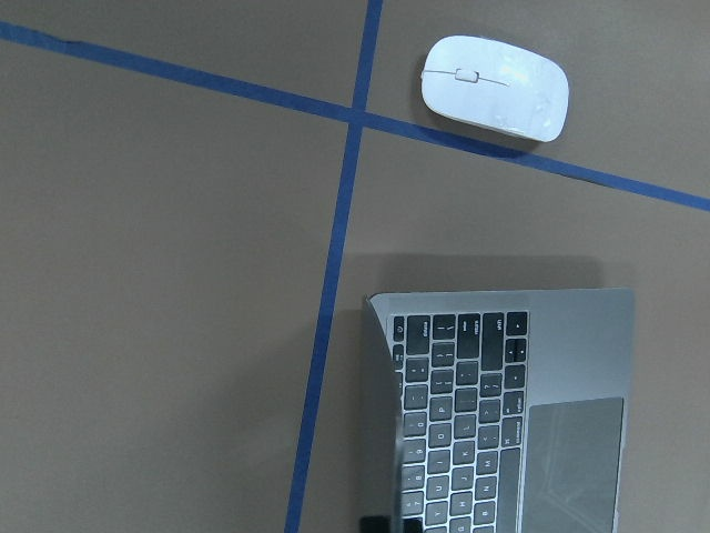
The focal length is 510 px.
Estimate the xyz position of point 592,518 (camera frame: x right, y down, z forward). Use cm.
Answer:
(18.0, 18.8, 38.7)

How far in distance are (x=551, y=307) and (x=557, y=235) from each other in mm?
60

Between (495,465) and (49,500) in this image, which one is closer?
(49,500)

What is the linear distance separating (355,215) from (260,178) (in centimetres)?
6.8

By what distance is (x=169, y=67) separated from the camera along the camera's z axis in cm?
31.8

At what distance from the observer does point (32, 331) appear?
0.30 metres

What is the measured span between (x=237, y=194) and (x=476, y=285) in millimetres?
180

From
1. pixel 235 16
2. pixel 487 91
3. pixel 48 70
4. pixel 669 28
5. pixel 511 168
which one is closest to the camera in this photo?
pixel 48 70

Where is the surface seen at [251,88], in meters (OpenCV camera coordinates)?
(-0.067, -0.116, 0.331)

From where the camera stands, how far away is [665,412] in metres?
0.42

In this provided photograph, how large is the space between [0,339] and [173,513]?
5.94 inches

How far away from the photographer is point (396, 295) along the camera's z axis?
0.33 meters

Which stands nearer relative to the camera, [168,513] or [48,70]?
[48,70]

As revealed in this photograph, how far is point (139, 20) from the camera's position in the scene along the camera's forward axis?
12.27 inches

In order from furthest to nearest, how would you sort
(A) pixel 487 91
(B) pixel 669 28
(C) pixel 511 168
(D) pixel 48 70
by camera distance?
(B) pixel 669 28, (C) pixel 511 168, (A) pixel 487 91, (D) pixel 48 70

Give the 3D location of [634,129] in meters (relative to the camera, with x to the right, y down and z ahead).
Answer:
(0.218, -0.109, 0.402)

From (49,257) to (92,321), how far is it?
45mm

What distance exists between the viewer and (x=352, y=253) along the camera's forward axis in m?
0.35

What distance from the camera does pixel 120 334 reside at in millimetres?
318

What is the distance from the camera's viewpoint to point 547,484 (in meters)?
0.37

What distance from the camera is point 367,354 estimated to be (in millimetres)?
328

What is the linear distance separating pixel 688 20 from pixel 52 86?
1.538 feet

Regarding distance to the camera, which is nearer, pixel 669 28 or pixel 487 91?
pixel 487 91
